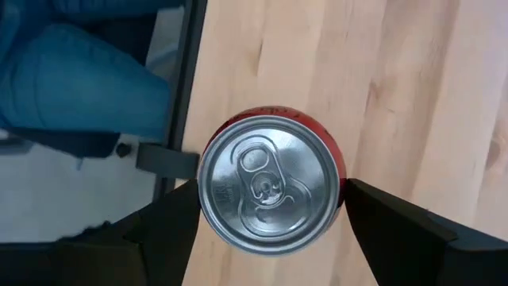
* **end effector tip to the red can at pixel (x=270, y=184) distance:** 1.4 cm
